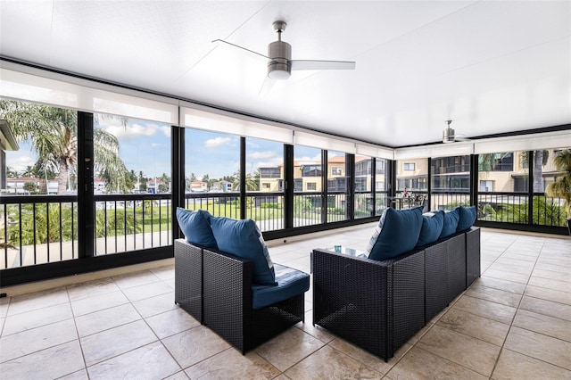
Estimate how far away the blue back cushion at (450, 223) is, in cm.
253.2
